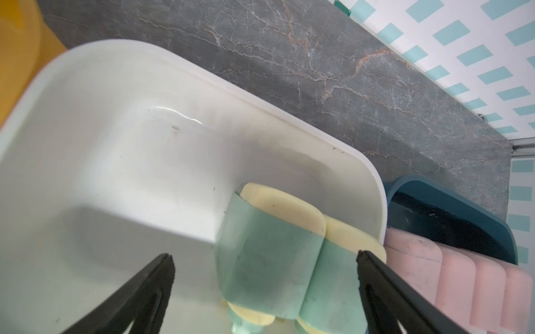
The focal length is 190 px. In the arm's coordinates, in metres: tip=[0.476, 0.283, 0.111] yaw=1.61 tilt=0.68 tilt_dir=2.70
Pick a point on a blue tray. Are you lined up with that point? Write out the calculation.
Blue tray: at (430, 211)
Going straight down, the gripper lands at: (256, 258)
Gap right in the image ≈ 0.286 m
Gap up in the image ≈ 0.007 m
Image right, in the arm's axes = (cos(yaw), sin(yaw)) = (cos(1.61), sin(1.61)) = (-0.039, 0.999)
Image up, in the arm's axes = (-sin(yaw), cos(yaw)) = (-0.999, -0.039)
Move = gap right * image right + gap up * image up = 0.286 * (-0.039, 0.999) + 0.007 * (-0.999, -0.039) = (-0.018, 0.285) m
Target = tip + move = (0.476, 0.283) + (-0.018, 0.285) = (0.458, 0.568) m
Length of the move = sqrt((-0.018)^2 + 0.285^2) = 0.286 m
Lined up (within 0.02 m)? 0.286 >= 0.02, so no
